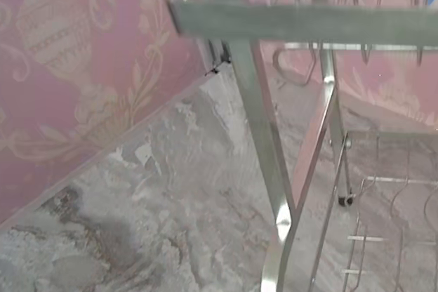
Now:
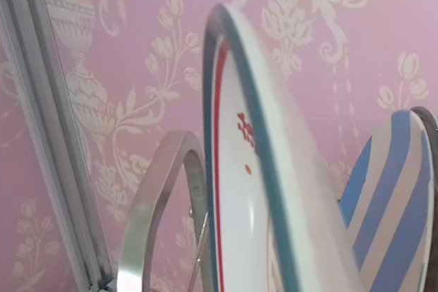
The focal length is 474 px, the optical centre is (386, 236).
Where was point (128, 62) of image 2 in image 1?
out of view
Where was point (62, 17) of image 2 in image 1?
out of view
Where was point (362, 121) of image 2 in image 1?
out of view
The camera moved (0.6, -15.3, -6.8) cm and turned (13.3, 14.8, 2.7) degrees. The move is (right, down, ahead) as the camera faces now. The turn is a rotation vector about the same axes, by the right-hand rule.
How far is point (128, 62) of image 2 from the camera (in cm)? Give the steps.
Match in image 1: out of view, so can't triangulate
Depth ≈ 56.3 cm
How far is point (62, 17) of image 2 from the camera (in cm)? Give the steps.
Match in image 1: out of view, so can't triangulate
Depth ≈ 56.0 cm
